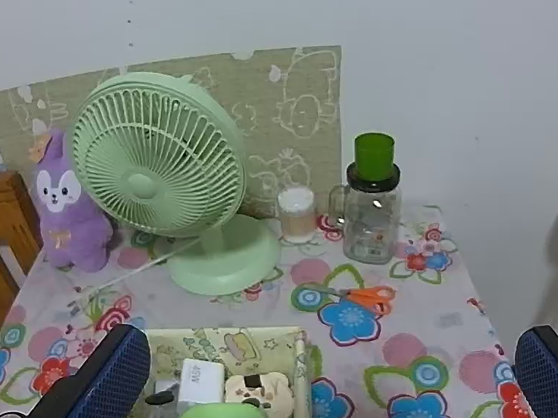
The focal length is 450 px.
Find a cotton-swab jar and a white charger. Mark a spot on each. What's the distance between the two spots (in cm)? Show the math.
Cotton-swab jar: pixel (297, 214), depth ≈ 66.9 cm
White charger: pixel (202, 381), depth ≈ 42.5 cm
Gap across the image ≈ 18.6 cm
Depth gap = 66.9 − 42.5 = 24.4 cm
Straight-line distance = √(gap across the image² + depth gap²) = √(18.6² + 24.4²) = 30.7 cm
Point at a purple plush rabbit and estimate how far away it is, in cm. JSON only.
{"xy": [69, 214], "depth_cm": 60.1}
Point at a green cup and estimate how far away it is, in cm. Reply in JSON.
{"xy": [375, 158], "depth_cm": 56.8}
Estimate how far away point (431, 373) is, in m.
0.495
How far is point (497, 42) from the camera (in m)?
0.633
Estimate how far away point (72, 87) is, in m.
0.592
